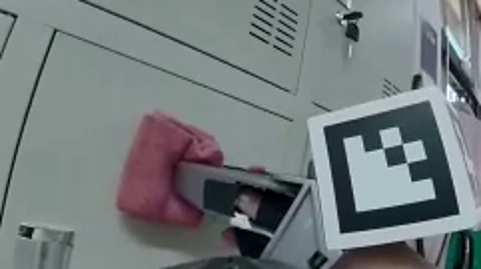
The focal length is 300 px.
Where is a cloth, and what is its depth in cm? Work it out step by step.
Position in the image: (166, 142)
Opposite edges: (153, 219), (187, 124)
Span in the image = √((187 - 153)² + (219 - 124)²) = 101 px
Physical span ≈ 7.8 cm
Distance from the camera = focal length · physical span / span in the image = 300 · 7.8 / 101 = 23.2 cm
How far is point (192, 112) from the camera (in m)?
0.27
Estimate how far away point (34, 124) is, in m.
0.20
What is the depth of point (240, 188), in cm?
17.3
